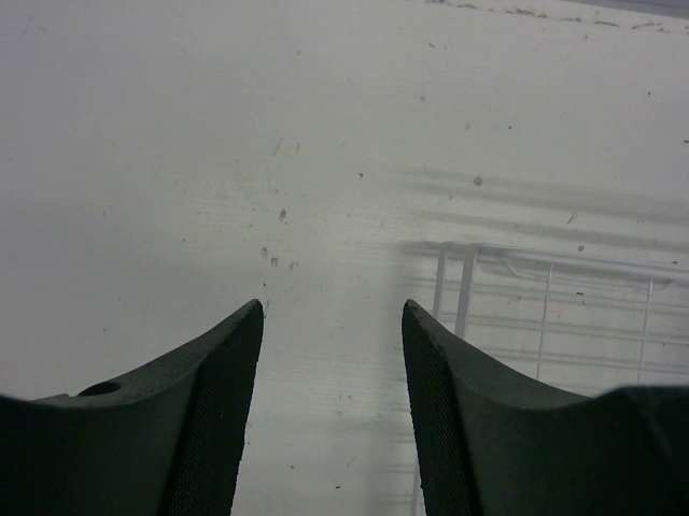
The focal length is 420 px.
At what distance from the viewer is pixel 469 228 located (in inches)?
13.89

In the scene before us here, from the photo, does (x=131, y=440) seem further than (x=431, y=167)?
No

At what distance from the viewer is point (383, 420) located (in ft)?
1.16

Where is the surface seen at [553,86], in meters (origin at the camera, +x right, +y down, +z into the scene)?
(0.173, -0.149, 0.355)

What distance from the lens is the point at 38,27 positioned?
1.036 ft

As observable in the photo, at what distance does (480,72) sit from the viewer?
348 millimetres

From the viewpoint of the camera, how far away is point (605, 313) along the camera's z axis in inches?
14.40

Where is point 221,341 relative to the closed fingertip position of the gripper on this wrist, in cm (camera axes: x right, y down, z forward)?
(-2.5, -0.4, -4.1)

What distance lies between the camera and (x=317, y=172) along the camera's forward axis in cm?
34.0

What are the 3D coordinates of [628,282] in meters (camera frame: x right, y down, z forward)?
(0.244, 0.018, 0.366)

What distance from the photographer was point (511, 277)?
357 mm

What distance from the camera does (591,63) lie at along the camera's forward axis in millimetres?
357

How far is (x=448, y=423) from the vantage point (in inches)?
3.32

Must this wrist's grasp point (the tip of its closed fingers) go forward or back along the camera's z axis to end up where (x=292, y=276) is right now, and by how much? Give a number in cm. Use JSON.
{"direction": "forward", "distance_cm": 19.3}

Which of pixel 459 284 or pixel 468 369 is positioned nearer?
pixel 468 369

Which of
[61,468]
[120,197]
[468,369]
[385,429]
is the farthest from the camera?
[385,429]

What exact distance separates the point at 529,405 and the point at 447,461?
3.1 centimetres

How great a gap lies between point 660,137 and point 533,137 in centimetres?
11.7

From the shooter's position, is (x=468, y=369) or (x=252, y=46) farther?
(x=252, y=46)

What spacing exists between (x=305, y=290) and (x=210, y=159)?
12.9 cm

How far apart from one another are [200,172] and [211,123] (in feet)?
0.13

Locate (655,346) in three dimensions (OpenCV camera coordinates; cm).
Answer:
(27.2, 7.6, 37.1)

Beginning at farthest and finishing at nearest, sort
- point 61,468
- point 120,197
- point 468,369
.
point 120,197 → point 468,369 → point 61,468

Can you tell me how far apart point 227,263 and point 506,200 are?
0.24 metres

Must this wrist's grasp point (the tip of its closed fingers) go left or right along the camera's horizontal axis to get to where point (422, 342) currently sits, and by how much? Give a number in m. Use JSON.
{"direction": "right", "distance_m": 0.027}

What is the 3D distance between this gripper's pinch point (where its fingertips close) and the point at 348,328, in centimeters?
20.1

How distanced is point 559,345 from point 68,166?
42.9 cm
